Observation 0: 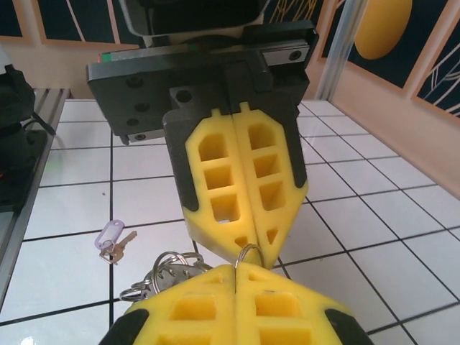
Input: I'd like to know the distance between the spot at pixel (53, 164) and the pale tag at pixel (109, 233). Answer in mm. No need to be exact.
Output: 183
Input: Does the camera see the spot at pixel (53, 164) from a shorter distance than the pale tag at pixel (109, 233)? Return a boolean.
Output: False
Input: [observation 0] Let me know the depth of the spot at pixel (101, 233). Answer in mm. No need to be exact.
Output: 353
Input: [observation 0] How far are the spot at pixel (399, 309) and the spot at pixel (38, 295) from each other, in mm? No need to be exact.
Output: 396
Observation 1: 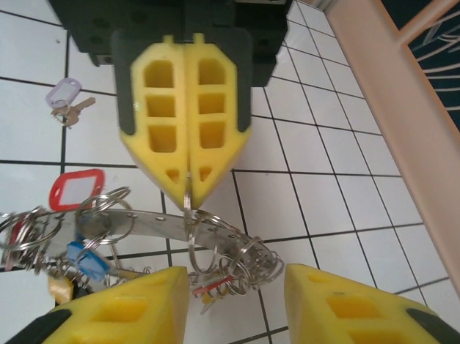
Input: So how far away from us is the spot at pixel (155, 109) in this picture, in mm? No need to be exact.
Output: 113
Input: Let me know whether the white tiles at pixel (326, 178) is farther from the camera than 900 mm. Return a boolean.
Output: False
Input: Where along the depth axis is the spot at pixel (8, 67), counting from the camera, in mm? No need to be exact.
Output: 312
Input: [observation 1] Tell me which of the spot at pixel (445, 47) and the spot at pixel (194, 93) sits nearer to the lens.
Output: spot at pixel (194, 93)
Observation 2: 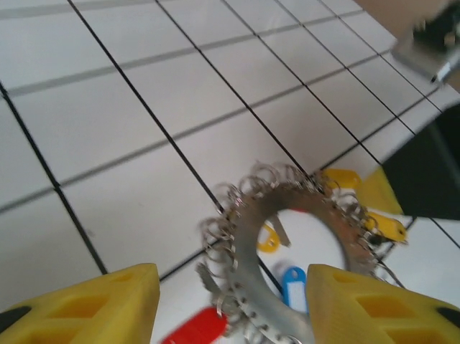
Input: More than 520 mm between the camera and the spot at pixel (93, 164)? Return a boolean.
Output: False
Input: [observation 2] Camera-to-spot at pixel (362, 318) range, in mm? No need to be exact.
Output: 60
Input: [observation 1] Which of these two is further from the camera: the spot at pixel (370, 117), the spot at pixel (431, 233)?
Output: spot at pixel (370, 117)
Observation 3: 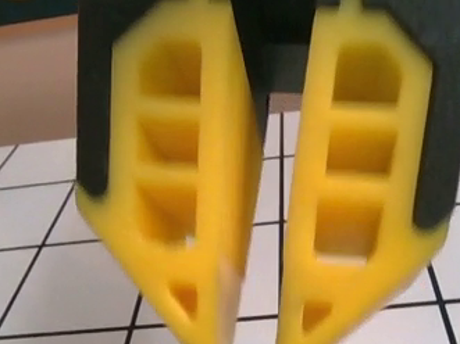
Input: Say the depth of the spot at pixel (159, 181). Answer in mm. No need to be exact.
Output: 93
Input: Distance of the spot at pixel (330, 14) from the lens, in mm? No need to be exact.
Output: 88
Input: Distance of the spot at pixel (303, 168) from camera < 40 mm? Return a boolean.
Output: False
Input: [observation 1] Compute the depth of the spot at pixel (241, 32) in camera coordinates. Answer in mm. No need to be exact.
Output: 110
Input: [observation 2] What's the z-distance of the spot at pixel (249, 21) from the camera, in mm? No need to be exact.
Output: 400
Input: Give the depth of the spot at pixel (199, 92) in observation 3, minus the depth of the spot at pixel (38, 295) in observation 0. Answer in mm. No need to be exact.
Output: -183
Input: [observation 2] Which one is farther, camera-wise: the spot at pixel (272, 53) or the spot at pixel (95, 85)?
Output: spot at pixel (272, 53)
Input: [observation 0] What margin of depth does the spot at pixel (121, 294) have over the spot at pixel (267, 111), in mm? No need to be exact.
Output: 174
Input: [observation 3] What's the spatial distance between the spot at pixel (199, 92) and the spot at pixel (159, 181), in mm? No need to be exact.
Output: 19
